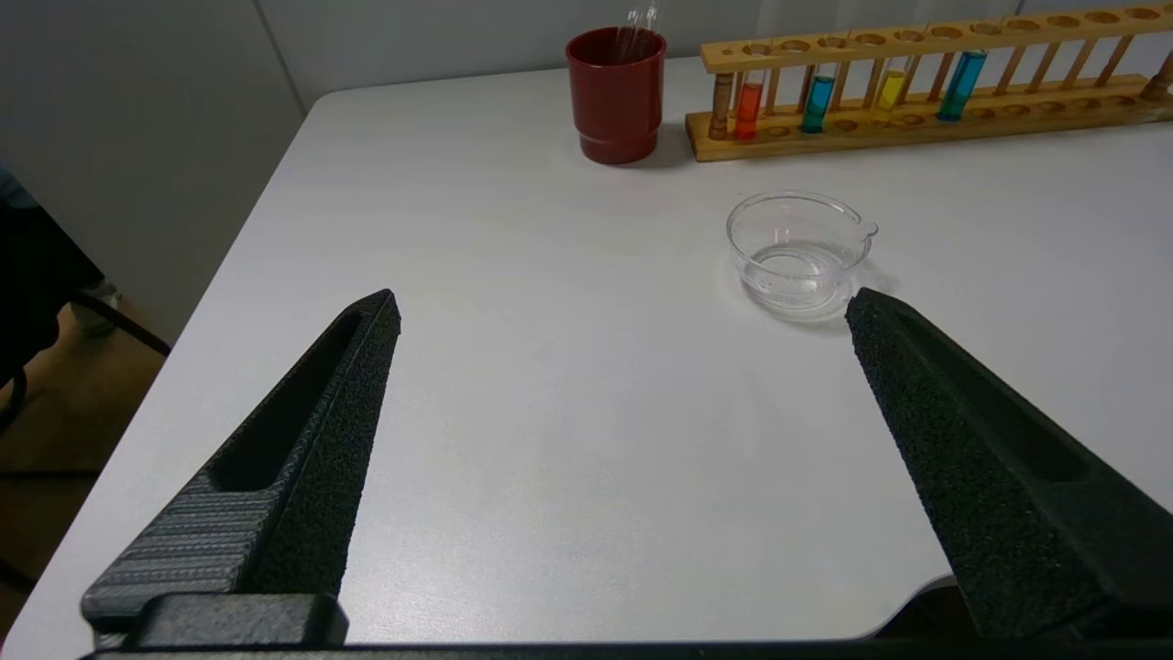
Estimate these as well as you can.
To fit around the container near (800, 236), the fingers should spread four inches.
Judging by eye, the container near (800, 236) is sixteen inches from the camera.
